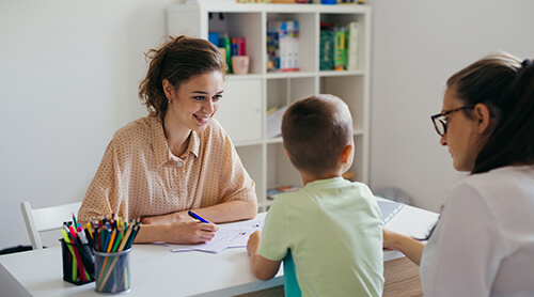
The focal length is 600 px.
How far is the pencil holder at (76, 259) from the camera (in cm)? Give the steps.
Endpoints: (76, 244), (76, 285)
Real span ≈ 9.5 cm
Apparent span = 285 - 244 = 41 px
Depth = focal length × real span / apparent span = 600 × 9.5 / 41 = 139.0 cm
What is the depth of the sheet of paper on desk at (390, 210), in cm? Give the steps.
Endpoints: (378, 204), (404, 204)
Real span ≈ 8.5 cm
Apparent span = 404 - 378 = 26 px
Depth = focal length × real span / apparent span = 600 × 8.5 / 26 = 196.2 cm
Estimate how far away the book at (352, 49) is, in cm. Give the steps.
Endpoints: (354, 21), (352, 70)
Real span ≈ 30.6 cm
Apparent span = √((354 - 352)² + (70 - 21)²) = 49 px
Depth = focal length × real span / apparent span = 600 × 30.6 / 49 = 374.7 cm
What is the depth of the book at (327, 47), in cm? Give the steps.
Endpoints: (327, 28), (326, 70)
Real span ≈ 25.9 cm
Apparent span = √((327 - 326)² + (70 - 28)²) = 42 px
Depth = focal length × real span / apparent span = 600 × 25.9 / 42 = 370.0 cm
